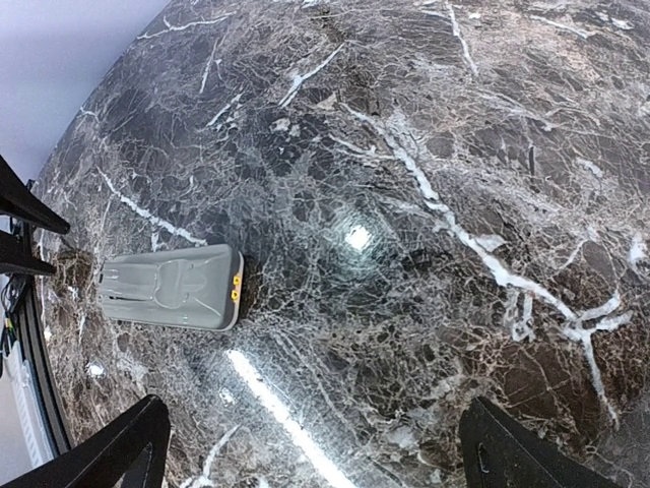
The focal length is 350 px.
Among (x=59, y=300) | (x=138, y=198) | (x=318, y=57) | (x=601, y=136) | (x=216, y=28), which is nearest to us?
(x=601, y=136)

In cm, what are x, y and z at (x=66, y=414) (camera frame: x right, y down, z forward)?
(-23.9, 16.2, 24.8)

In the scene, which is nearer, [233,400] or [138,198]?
[233,400]

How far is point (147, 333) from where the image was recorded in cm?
22.5

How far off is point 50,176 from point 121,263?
410 millimetres

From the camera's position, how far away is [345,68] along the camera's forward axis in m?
0.223

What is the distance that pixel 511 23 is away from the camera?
0.176 metres

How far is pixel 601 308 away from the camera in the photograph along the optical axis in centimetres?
11.3

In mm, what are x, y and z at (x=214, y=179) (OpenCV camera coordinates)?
(-73, -47, 242)

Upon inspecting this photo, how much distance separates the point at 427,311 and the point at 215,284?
111 millimetres

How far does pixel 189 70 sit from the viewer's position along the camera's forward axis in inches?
12.94

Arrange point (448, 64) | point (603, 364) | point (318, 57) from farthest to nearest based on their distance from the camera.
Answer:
point (318, 57), point (448, 64), point (603, 364)

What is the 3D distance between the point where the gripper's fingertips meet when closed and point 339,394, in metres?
0.065

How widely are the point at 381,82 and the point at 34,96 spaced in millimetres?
617

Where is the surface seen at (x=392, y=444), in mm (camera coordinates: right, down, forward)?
(35, 89, 136)

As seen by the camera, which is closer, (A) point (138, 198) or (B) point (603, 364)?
(B) point (603, 364)

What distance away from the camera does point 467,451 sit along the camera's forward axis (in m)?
0.090

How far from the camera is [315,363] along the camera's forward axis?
0.541ft

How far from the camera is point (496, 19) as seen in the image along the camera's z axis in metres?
0.182

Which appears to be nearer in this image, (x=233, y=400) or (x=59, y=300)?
(x=233, y=400)

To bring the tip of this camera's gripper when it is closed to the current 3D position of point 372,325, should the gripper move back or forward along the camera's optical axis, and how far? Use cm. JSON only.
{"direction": "forward", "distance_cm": 6.5}

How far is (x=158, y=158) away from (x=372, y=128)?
20.1 centimetres

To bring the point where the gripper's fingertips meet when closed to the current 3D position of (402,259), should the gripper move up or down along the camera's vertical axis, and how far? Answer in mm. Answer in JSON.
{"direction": "up", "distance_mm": 45}

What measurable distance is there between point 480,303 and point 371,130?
115 millimetres

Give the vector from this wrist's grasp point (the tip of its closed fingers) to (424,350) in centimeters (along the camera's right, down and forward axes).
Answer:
(4.8, -0.5, 5.1)

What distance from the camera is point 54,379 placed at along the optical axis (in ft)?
0.894

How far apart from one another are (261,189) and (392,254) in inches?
3.81
